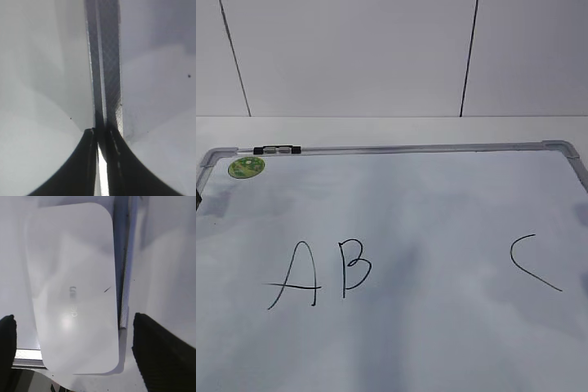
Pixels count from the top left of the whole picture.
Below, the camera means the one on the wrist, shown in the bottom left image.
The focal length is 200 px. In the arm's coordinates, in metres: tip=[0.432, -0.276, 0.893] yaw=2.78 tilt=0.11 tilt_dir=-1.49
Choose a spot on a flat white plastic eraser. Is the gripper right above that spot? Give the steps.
Flat white plastic eraser: at (72, 287)
Going straight down, the gripper lands at: (75, 302)
Error right in the picture ≈ -0.002 m
Error up in the picture ≈ 0.010 m
Picture right, in the arm's axes = (cos(yaw), sin(yaw)) = (cos(2.78), sin(2.78)) = (-0.935, 0.354)
Picture up, in the arm's axes = (-sin(yaw), cos(yaw)) = (-0.354, -0.935)
Move = error right * picture right + error up * picture up = -0.002 * (-0.935, 0.354) + 0.010 * (-0.354, -0.935) = (-0.002, -0.010) m
Goal = tip + move = (0.432, -0.276) + (-0.002, -0.010) = (0.430, -0.286) m
Length of the move = sqrt((-0.002)^2 + (-0.010)^2) = 0.010 m
Lined up (within 0.02 m)? 0.010 < 0.02, so yes
